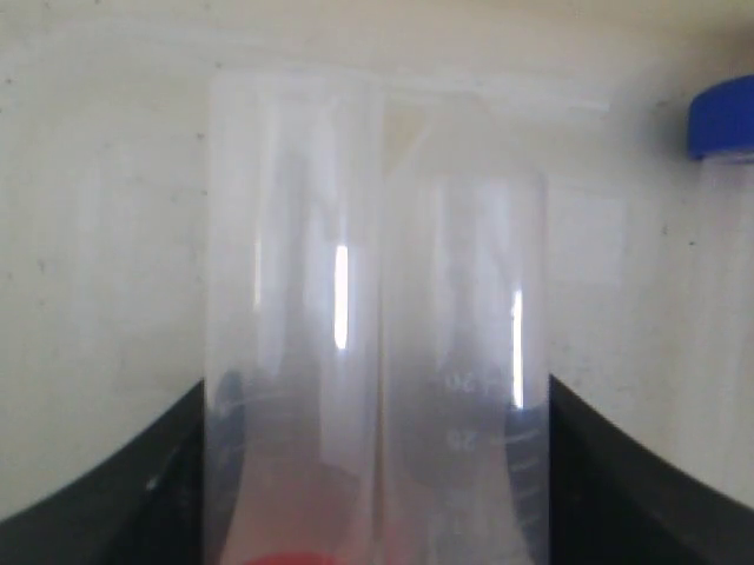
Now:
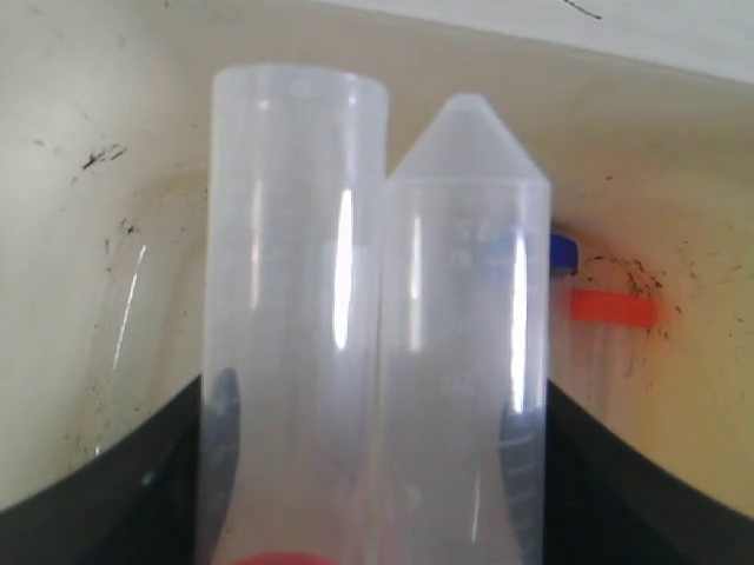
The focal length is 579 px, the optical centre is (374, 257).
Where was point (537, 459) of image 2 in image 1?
on the gripper
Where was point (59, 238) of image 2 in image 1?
out of view
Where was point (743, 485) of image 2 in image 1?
out of view
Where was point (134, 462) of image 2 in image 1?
on the gripper
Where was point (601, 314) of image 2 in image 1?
out of view
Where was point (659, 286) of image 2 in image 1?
out of view
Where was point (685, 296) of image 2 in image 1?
out of view
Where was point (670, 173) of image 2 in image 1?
out of view
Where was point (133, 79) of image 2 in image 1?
out of view
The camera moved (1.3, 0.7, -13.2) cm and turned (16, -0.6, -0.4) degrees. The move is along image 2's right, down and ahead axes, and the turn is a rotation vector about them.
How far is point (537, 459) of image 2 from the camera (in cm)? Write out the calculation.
In image 1: it moves with the camera, so can't triangulate
Depth ≈ 9.9 cm
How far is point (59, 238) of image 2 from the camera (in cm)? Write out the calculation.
In image 1: out of view, so can't triangulate
Depth ≈ 19.4 cm
